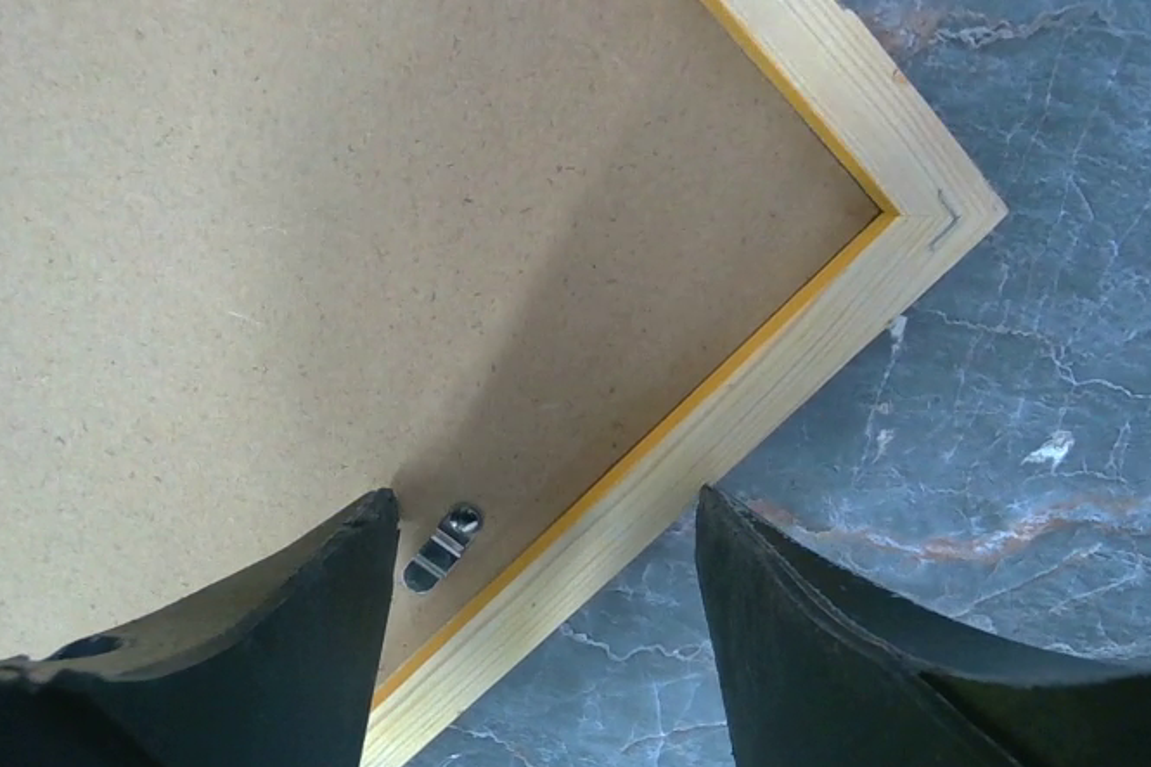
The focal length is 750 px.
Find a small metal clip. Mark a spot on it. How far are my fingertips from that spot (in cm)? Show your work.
Where the fingertips would meet: at (544, 504), depth: about 14.9 cm
Small metal clip: at (459, 527), depth: about 16.6 cm
Ahead = object depth - fingertip depth = 16.6 - 14.9 = 1.7 cm
Right of the fingertips: about -1.9 cm
Down from the fingertips: about 0.7 cm
Total distance = sqrt(ahead^2 + right^2 + down^2) = sqrt(1.7^2 + (-1.9)^2 + 0.7^2) = 2.6 cm
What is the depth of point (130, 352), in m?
0.153
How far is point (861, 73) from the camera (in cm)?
13.4
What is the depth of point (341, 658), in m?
0.110
